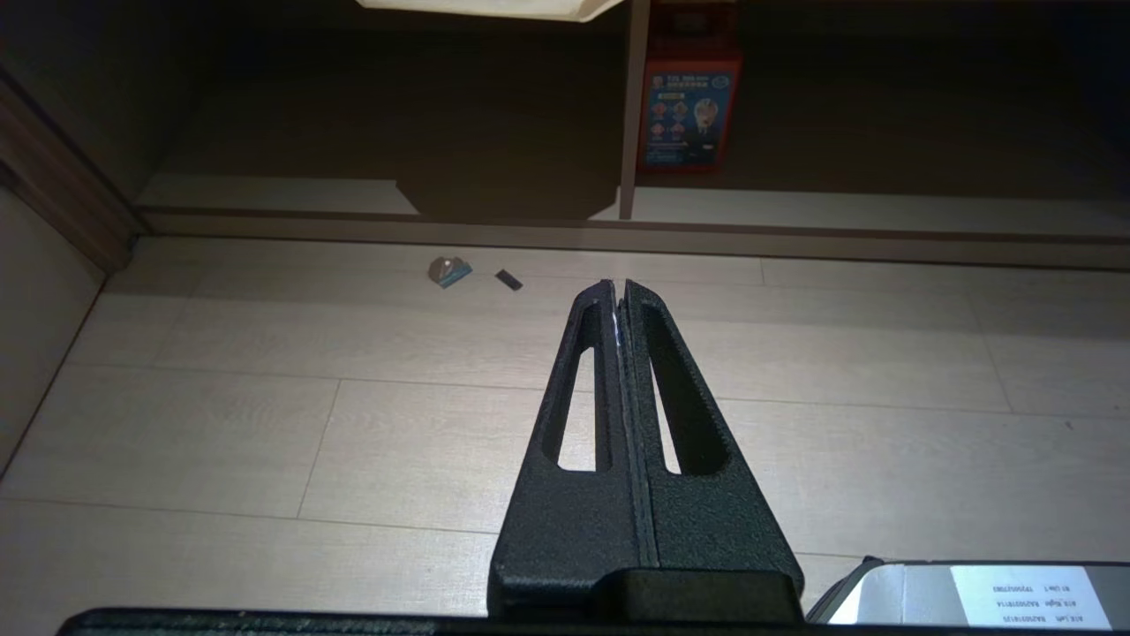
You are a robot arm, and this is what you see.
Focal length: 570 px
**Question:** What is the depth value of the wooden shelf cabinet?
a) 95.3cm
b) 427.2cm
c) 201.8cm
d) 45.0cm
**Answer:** a

